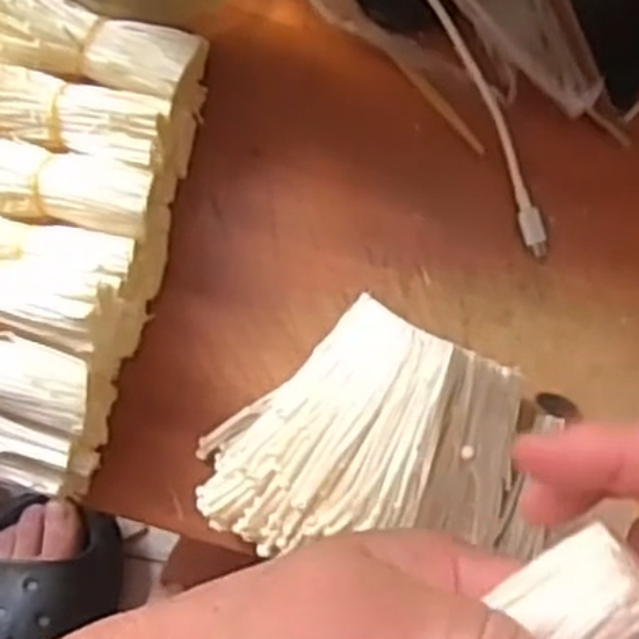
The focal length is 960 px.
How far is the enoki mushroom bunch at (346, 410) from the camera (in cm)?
43.2
